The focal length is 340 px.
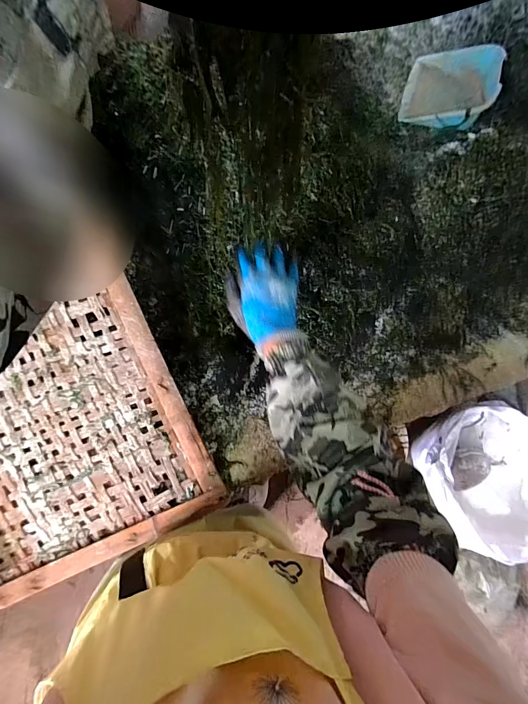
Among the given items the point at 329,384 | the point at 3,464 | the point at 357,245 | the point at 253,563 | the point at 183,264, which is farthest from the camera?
the point at 183,264

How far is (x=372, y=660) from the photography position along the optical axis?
0.737 feet

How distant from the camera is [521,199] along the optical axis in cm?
62.6

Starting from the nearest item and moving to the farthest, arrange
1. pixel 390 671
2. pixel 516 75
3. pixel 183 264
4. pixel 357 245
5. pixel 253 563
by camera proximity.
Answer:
pixel 390 671 → pixel 253 563 → pixel 357 245 → pixel 183 264 → pixel 516 75

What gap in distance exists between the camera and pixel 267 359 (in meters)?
0.44

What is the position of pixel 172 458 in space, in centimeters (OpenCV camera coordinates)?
(-15.3, 17.9, 56.1)

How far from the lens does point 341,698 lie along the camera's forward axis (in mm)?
202

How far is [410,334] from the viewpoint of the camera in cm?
68.2

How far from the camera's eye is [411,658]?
0.21m

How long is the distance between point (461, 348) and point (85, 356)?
700mm

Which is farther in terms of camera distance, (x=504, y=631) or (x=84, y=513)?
(x=504, y=631)

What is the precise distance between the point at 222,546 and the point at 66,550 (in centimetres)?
28.6

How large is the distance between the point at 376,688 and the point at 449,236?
2.339 ft

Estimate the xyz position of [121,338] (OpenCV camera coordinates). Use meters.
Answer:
(-0.234, -0.023, 0.551)

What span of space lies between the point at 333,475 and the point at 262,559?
4.15 inches

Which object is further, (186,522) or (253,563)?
(186,522)

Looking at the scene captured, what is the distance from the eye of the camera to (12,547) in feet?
1.74

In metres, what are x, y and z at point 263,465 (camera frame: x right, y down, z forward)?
(0.000, 0.204, 0.601)

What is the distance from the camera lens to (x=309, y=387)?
15.60 inches

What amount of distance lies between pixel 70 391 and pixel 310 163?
0.60 meters

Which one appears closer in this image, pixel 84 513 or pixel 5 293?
pixel 5 293

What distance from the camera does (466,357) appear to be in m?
0.67
